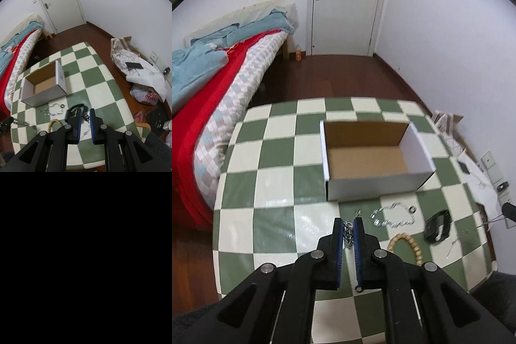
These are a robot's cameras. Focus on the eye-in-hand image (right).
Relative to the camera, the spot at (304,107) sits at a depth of 0.390 meters.
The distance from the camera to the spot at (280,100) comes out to 1.103 meters.
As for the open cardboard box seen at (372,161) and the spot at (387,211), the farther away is the open cardboard box seen at (372,161).
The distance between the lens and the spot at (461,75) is 0.687 meters.
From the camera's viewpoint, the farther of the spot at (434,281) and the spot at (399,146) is the spot at (399,146).
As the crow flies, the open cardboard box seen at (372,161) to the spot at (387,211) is 0.102 meters.
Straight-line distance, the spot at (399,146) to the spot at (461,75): 0.895 meters.
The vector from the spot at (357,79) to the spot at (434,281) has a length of 1.633 meters.
